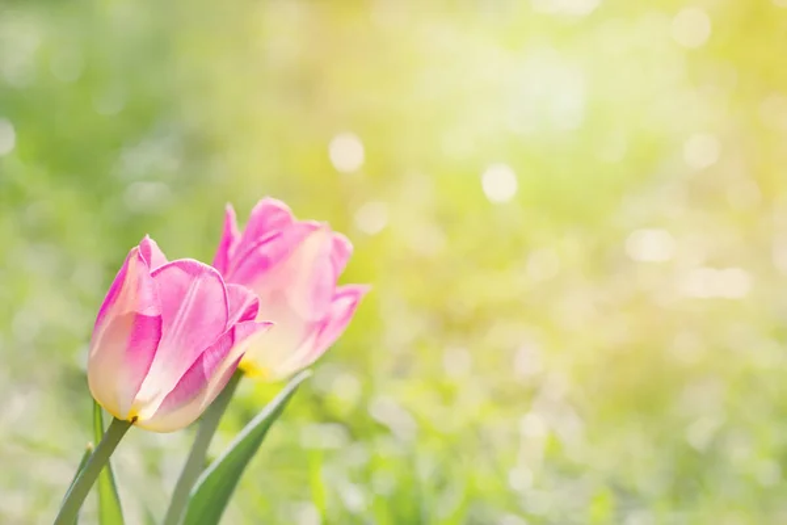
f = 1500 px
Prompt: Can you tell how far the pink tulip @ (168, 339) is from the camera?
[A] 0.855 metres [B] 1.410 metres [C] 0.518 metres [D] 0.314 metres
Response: [C]

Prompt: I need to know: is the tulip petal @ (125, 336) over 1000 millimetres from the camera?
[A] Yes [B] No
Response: [B]

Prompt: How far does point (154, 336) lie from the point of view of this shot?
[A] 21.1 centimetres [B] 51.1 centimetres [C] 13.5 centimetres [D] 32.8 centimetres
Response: [B]

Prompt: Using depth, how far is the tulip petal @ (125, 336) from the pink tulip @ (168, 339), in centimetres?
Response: 1.6 centimetres

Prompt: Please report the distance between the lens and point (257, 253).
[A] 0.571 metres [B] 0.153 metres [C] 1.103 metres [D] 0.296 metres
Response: [A]

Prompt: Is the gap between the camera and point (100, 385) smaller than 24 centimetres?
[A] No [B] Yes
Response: [A]

